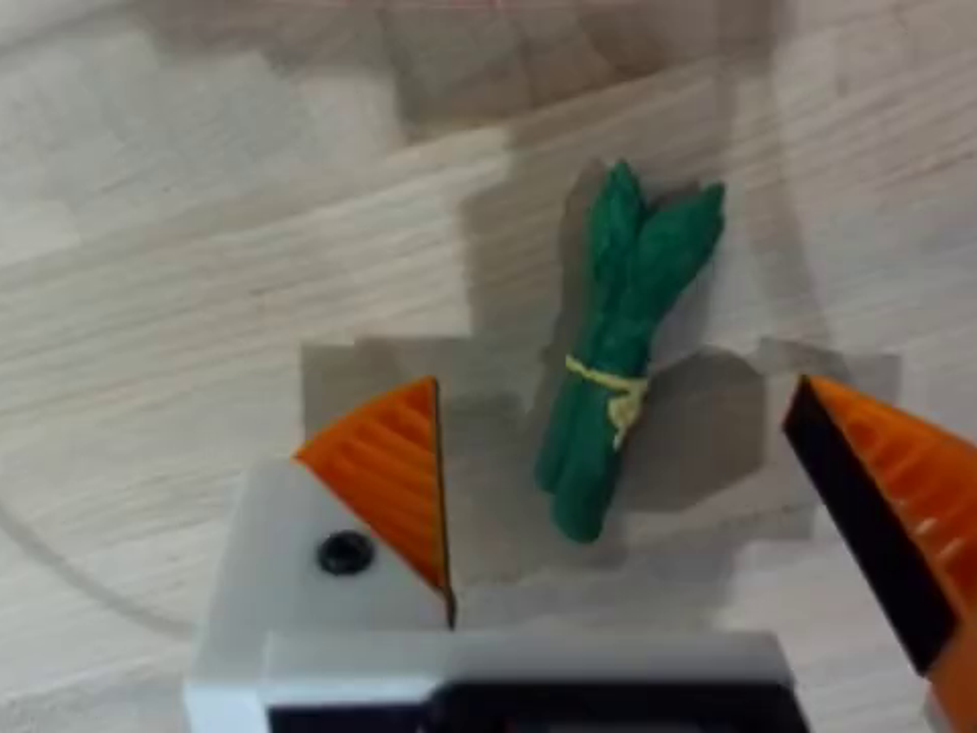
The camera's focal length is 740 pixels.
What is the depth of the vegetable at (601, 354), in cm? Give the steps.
Real size ≈ 8.5 cm
Opposite edges: (547, 490), (662, 205)
Size in the image = √((662 − 547)² + (490 − 205)²) = 307 px
Distance = focal length × real size / size in the image = 740 × 8.5 / 307 = 20.5 cm
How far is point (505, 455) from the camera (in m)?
0.230
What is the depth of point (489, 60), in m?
0.193
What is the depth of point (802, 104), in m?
0.198
